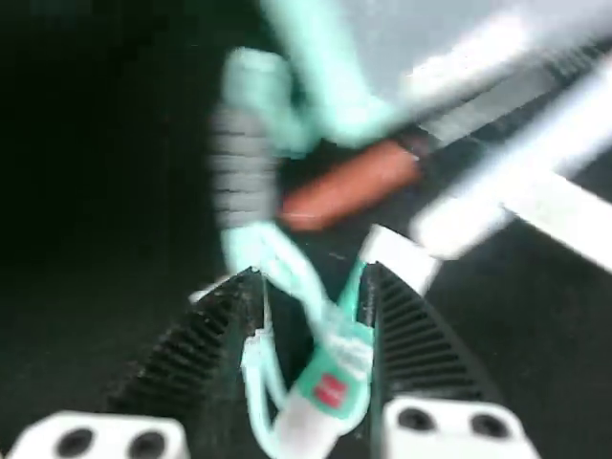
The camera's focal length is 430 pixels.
Compute the real length of the dark red pen located at [349, 185]. Measure in m. Answer: 0.049
gripper aperture needed for the dark red pen located at [349, 185]? Measure in m. Answer: 0.017
Distance of the dark red pen located at [349, 185] from the lens? Measure in m. Answer: 0.143
